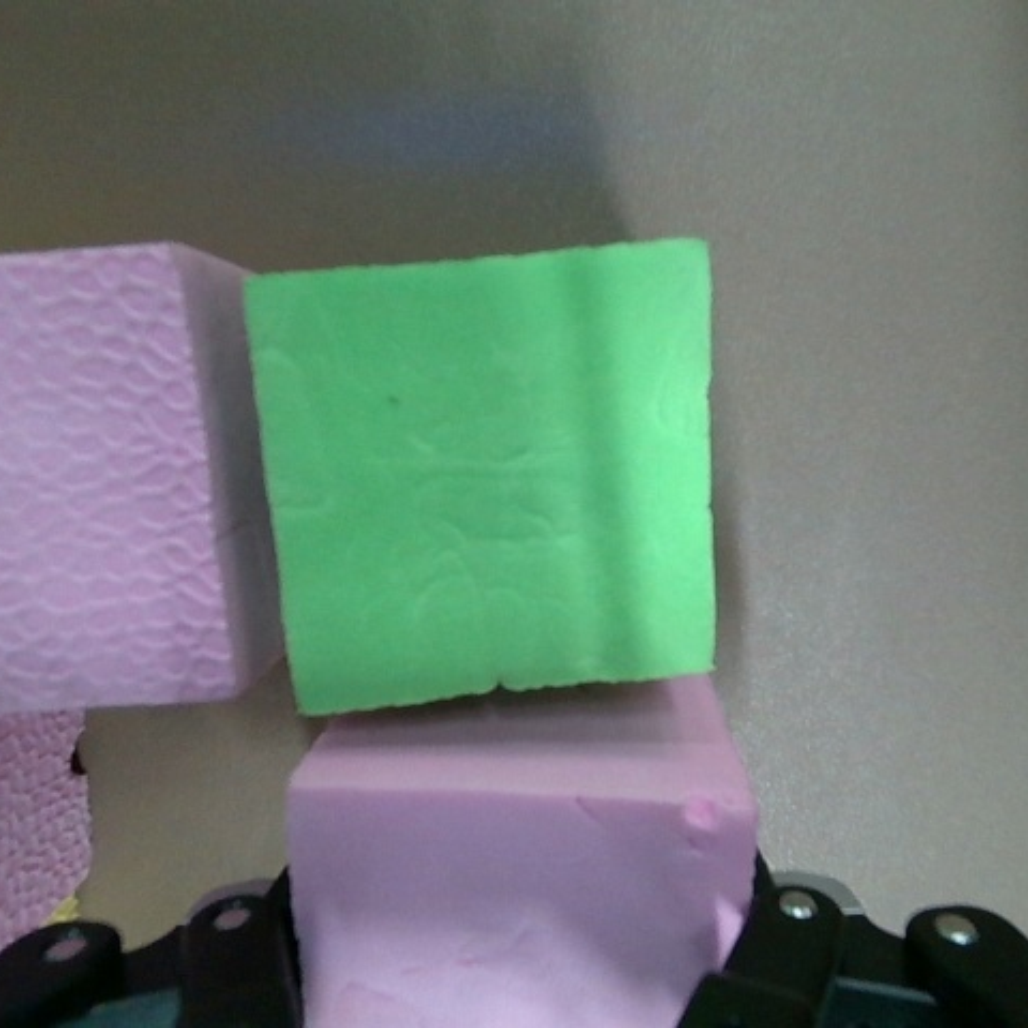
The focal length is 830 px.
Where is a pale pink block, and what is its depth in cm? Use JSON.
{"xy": [517, 857], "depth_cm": 10.9}
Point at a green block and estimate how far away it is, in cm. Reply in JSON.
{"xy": [489, 427], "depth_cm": 10.9}
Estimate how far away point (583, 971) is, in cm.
11.2
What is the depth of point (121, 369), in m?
0.103
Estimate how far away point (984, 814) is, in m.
0.186
